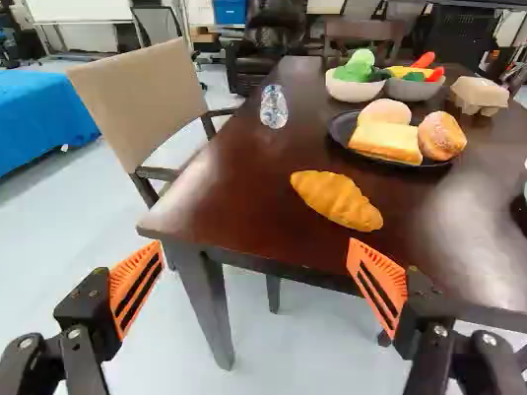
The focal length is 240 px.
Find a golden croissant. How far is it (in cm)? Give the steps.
Pixel: (337, 200)
Edges: (295, 172), (382, 224)
Size in pixels = √((382 − 295)² + (224 − 172)²) = 101 px
Real size ≈ 13.6 cm
Distance from the camera = focal length × real size / size in pixels = 240 × 13.6 / 101 = 32.3 cm
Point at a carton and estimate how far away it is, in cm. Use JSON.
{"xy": [479, 95], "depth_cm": 56.5}
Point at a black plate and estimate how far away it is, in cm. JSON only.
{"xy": [341, 129], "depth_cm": 52.3}
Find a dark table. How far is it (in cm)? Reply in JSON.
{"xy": [235, 205], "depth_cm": 34.6}
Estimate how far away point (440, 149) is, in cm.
40.8
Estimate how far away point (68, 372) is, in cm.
8.8
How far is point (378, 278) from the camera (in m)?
0.136
